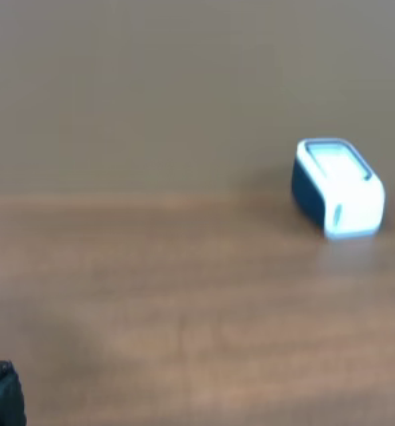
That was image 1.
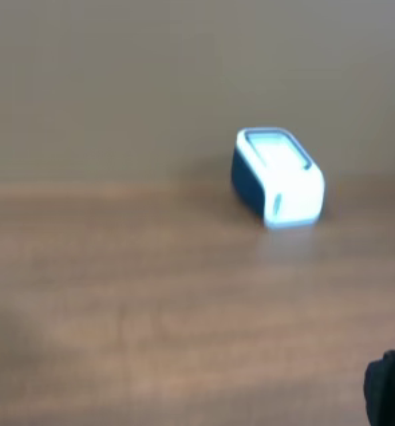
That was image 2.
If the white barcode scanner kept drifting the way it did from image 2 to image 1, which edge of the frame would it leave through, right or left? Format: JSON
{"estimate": "right"}
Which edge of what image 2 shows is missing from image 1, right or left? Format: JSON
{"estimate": "right"}
